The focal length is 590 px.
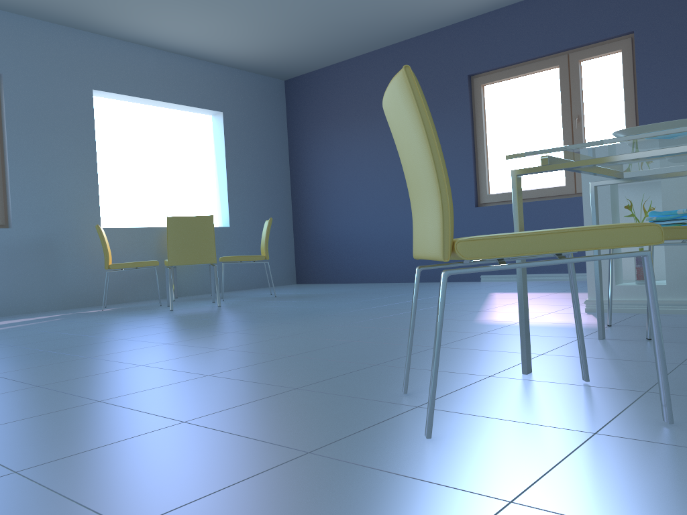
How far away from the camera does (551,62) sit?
17.0ft

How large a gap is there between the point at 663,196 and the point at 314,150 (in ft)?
15.8

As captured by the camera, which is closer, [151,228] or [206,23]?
[206,23]

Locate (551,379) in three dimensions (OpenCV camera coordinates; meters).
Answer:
(0.54, 0.31, 1.54)

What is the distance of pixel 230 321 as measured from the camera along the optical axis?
341 cm

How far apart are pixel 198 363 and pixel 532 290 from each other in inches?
115

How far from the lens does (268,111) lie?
23.2 ft

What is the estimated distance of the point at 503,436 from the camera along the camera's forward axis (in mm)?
1101

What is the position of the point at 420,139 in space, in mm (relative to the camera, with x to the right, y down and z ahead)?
(147, -224, 1130)

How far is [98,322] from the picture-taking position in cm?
384

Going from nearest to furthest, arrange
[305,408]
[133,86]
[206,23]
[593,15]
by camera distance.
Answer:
[305,408] → [593,15] → [206,23] → [133,86]

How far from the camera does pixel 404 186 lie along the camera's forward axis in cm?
621

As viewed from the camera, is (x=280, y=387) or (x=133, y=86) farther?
(x=133, y=86)

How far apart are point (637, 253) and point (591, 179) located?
1.90 meters

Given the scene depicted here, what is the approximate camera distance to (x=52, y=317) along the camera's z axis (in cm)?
442

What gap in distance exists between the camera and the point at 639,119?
4.71m

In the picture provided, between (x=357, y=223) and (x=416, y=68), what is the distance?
1.75 meters

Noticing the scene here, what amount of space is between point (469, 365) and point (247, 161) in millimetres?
5414

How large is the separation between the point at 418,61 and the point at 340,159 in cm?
139

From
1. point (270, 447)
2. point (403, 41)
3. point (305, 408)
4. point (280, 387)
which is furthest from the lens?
point (403, 41)

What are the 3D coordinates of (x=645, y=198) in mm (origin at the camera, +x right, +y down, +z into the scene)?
(1532, -298, 3023)

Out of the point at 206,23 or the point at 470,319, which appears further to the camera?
the point at 206,23

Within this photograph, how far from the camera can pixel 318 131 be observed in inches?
274
